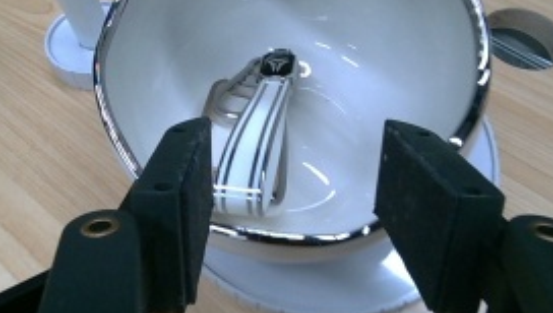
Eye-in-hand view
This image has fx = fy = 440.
The small black clasp seen at (277, 64) sits 20.1 centimeters from the camera.
Along the camera's viewing axis, pixel (413, 135) is 9.5 centimeters out.
In camera coordinates, pixel (59, 114) has a depth of 24.2 centimeters.
Seen from the camera, of pixel (228, 206) and pixel (533, 108) the further one is pixel (533, 108).
